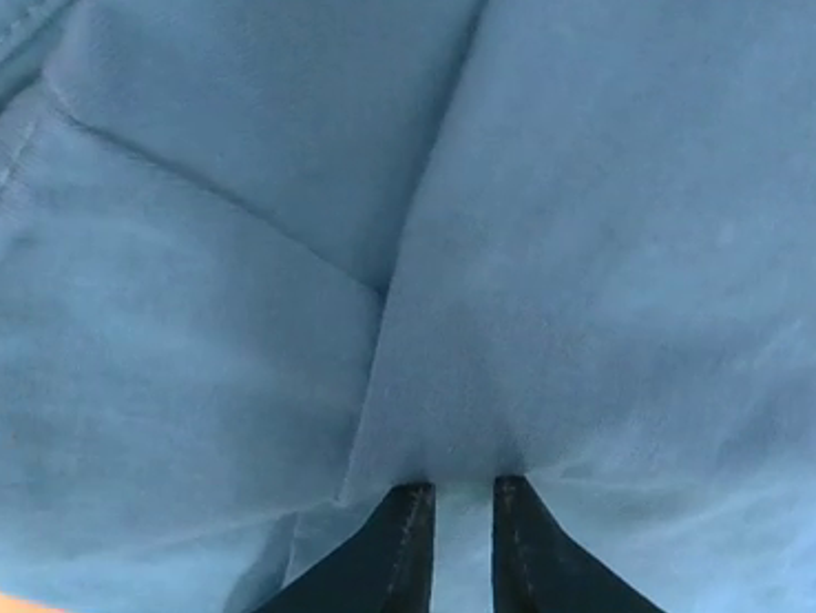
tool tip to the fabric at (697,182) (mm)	63
